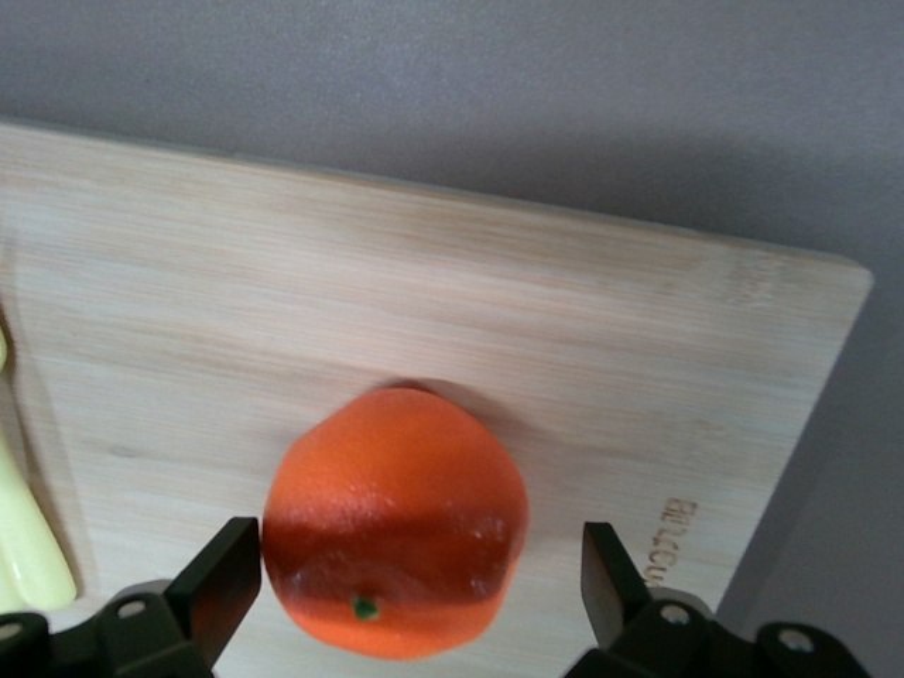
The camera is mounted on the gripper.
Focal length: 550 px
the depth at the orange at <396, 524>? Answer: Around 13.0 centimeters.
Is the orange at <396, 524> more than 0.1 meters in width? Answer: No
